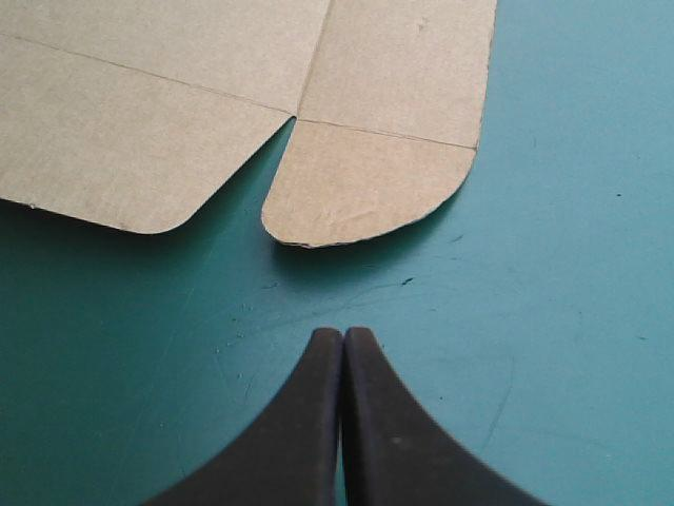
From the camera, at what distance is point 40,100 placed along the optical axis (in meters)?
0.27

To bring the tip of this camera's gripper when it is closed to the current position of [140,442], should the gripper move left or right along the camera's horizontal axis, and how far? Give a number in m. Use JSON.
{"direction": "left", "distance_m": 0.079}

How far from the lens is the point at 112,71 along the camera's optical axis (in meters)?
0.29

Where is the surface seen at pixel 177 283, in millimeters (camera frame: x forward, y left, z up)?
(239, 73, -25)

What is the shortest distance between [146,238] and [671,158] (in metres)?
0.27

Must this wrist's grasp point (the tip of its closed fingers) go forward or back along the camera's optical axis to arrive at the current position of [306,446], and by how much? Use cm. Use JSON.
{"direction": "back", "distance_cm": 5.0}

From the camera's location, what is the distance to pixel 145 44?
0.30 meters

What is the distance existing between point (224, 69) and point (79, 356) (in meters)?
0.17

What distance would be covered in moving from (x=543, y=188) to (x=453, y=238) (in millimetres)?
55

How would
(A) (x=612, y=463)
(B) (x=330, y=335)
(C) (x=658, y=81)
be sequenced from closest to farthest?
(B) (x=330, y=335) → (A) (x=612, y=463) → (C) (x=658, y=81)

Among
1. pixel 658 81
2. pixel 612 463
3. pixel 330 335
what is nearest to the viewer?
pixel 330 335

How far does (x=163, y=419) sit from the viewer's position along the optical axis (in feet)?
0.70

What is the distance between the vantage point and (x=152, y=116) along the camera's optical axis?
0.27 m

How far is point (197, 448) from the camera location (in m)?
0.21

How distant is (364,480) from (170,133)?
0.24 metres

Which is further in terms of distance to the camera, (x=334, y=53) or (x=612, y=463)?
(x=334, y=53)

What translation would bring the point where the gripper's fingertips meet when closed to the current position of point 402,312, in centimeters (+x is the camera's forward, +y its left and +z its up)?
(11.0, -2.8, -0.5)

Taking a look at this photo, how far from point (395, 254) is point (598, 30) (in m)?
0.19

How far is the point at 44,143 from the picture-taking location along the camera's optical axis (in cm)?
25.9

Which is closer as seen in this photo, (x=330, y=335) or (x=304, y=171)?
(x=330, y=335)

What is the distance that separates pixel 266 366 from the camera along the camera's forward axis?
0.727ft

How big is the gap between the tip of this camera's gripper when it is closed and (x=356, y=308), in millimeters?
111

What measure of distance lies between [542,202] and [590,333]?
6.6 cm

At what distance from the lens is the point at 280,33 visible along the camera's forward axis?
0.31 meters

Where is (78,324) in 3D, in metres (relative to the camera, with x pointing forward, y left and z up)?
(0.230, 0.113, -0.042)

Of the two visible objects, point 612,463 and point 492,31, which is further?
point 492,31

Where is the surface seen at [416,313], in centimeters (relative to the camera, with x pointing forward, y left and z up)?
(23.2, -3.6, -3.8)
